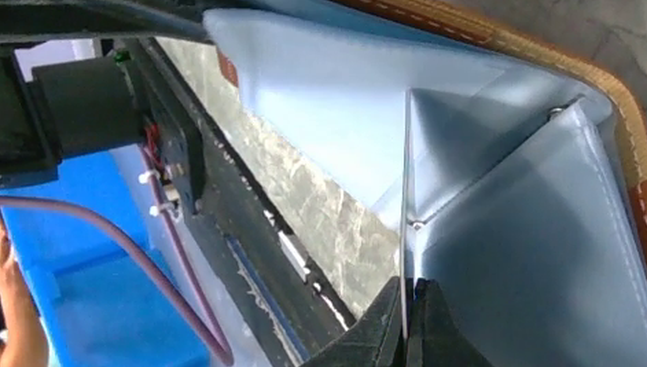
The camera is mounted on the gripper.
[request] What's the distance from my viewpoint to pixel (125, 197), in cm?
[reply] 65.6 centimeters
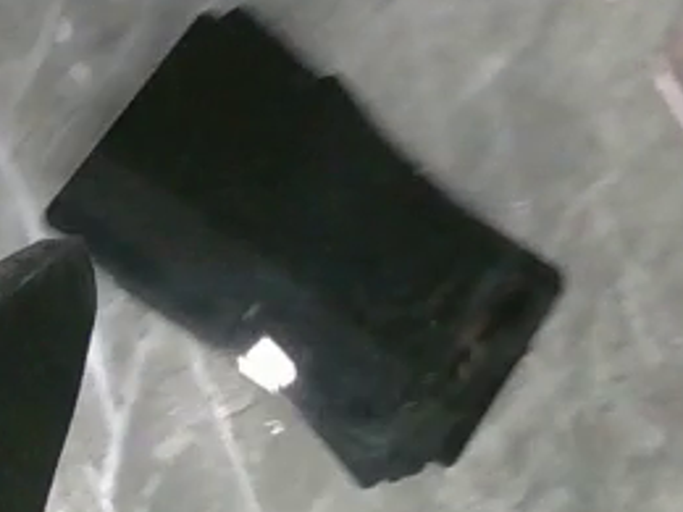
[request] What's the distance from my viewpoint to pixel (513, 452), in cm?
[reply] 28.5 centimeters
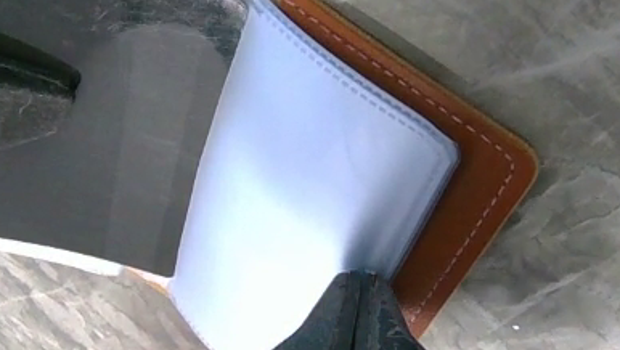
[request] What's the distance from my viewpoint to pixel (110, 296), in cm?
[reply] 22.1 centimeters
